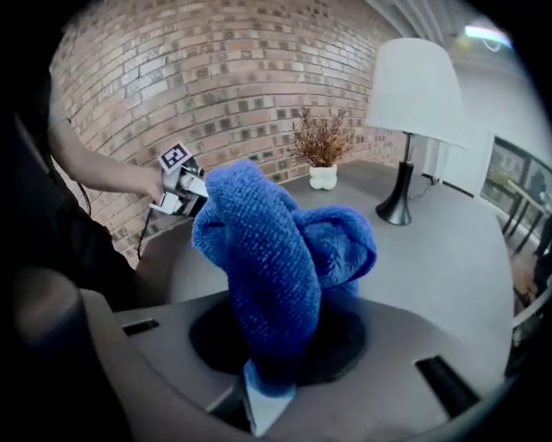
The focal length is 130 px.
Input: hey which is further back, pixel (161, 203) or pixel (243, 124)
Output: pixel (243, 124)
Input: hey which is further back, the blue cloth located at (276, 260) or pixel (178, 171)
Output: pixel (178, 171)
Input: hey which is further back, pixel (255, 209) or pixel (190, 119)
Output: pixel (190, 119)
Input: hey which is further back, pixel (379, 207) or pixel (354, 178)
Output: pixel (354, 178)
